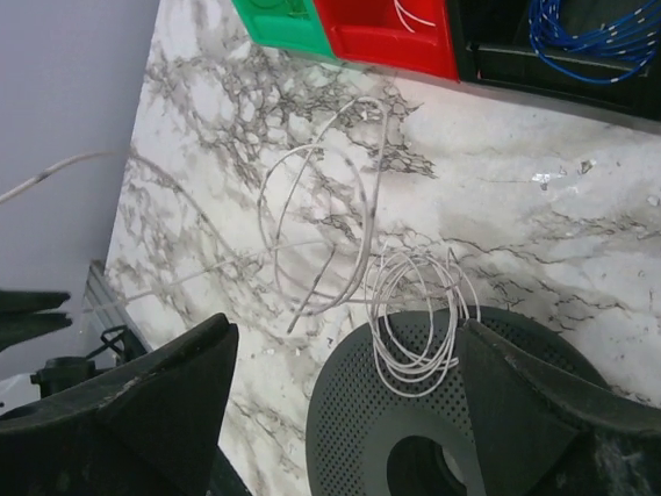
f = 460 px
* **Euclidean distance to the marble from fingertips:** 18 cm.
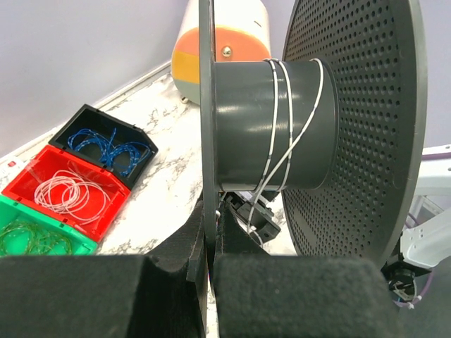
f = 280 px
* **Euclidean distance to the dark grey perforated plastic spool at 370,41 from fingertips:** 10 cm.
